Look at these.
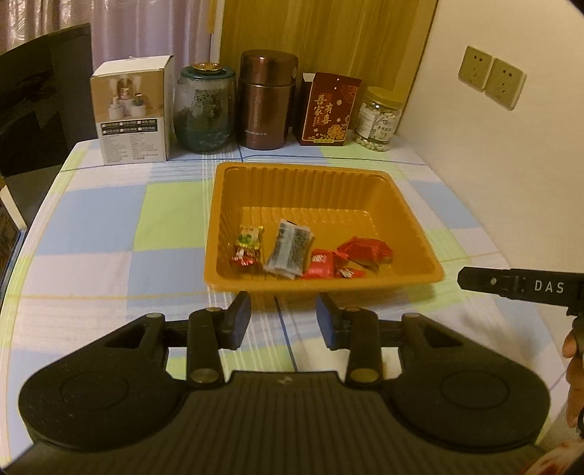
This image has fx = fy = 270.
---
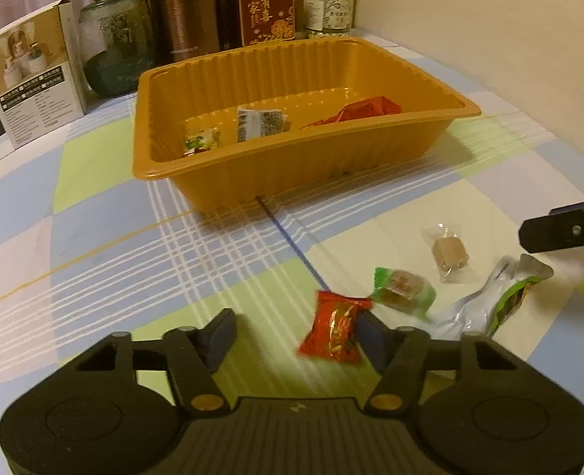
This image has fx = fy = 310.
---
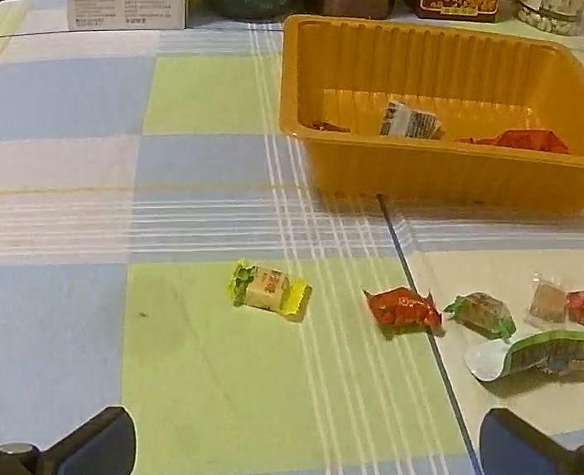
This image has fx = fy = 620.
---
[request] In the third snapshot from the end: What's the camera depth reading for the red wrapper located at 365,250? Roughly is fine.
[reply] About 34 cm.
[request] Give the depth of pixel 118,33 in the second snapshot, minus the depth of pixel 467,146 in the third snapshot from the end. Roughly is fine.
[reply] -18 cm.
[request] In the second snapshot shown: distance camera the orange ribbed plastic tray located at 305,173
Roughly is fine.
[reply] About 22 cm.
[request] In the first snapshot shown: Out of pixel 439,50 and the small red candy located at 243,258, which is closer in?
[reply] The small red candy located at 243,258.
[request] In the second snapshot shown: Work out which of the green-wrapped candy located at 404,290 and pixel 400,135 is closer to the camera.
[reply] The green-wrapped candy located at 404,290.
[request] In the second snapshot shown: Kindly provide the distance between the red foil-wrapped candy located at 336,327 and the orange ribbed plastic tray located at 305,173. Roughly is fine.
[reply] About 12 cm.
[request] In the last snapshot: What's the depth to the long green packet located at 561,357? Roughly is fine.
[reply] About 32 cm.
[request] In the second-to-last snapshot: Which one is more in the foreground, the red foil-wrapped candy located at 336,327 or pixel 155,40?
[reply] The red foil-wrapped candy located at 336,327.
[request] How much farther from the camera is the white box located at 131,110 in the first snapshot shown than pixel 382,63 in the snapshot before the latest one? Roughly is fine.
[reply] 8 cm.
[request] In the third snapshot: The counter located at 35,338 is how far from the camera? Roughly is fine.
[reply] About 33 cm.
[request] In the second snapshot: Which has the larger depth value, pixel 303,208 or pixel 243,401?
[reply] Pixel 303,208.
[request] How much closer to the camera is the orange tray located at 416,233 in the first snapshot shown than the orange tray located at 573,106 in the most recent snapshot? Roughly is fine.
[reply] 17 cm.
